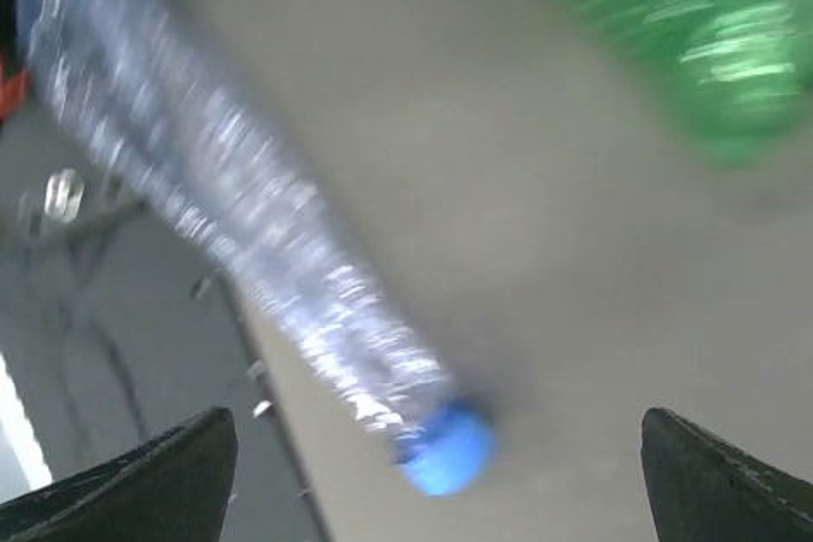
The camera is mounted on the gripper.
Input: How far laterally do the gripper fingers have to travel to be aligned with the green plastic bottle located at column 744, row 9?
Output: Close to 8.2 centimetres right.
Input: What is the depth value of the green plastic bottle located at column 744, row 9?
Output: It's about 18.1 centimetres away.
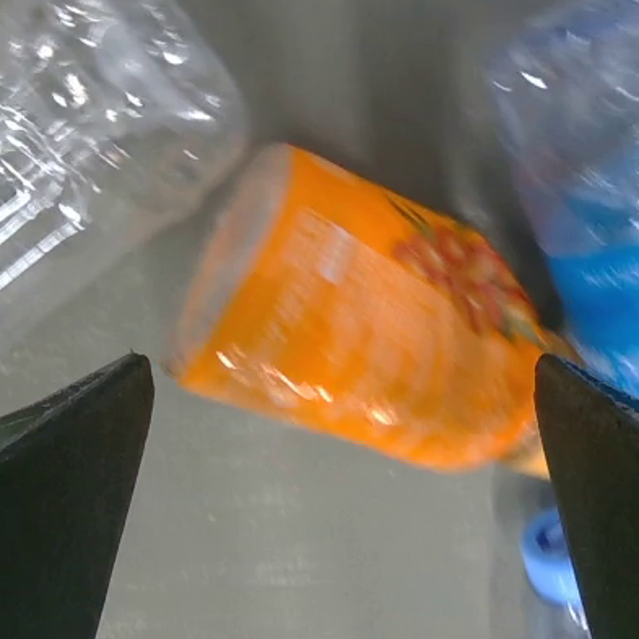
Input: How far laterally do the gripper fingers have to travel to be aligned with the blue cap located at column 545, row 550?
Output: Close to 6.4 centimetres right.
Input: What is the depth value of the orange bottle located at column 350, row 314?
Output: It's about 13.7 centimetres away.
